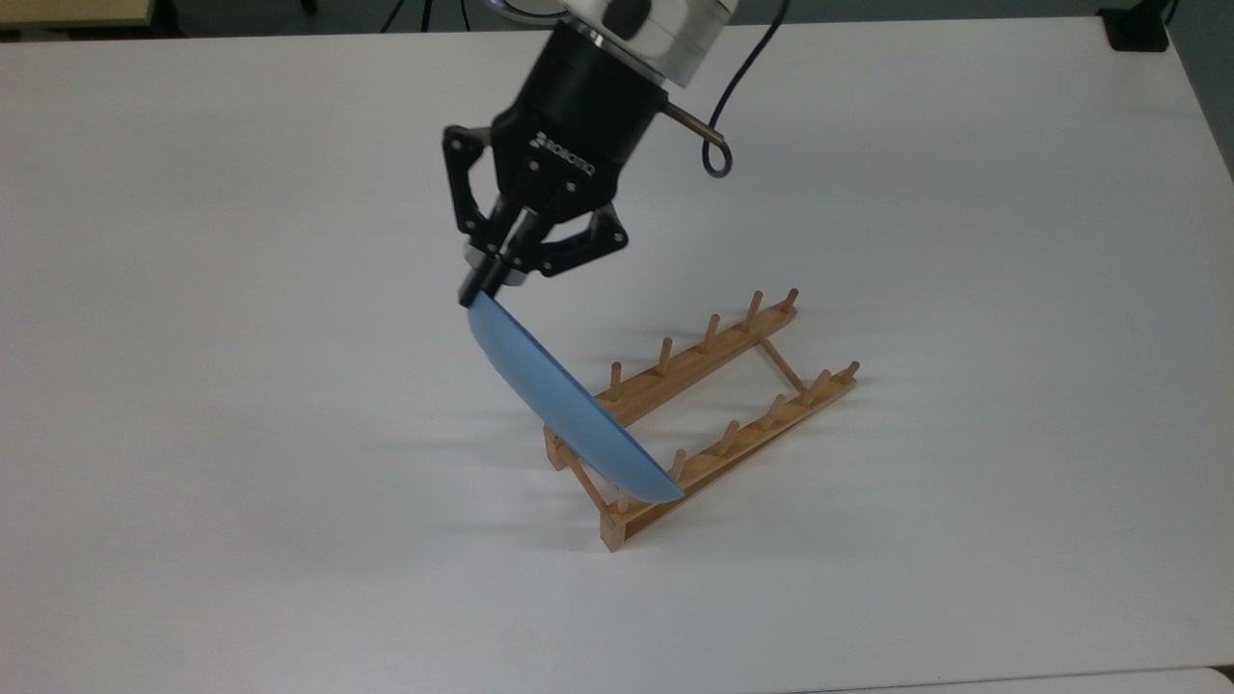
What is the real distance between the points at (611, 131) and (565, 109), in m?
0.028
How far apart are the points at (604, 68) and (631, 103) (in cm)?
2.4
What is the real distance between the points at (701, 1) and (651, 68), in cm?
4.5
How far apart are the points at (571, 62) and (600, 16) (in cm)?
5.7
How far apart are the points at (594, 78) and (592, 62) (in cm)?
0.9
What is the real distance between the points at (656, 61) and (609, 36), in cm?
2.8
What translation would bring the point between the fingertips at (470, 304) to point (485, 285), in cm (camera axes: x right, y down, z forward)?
1.0, -1.1, -0.3
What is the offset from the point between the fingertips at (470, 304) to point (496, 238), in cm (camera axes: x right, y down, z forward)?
2.0, -3.8, -2.8
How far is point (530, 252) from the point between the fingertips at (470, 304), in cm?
5.5
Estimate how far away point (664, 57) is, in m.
0.460
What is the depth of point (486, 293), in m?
0.535
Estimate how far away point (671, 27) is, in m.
0.448
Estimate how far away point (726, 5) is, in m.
0.463
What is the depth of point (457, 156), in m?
0.492
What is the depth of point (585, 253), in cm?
53.1
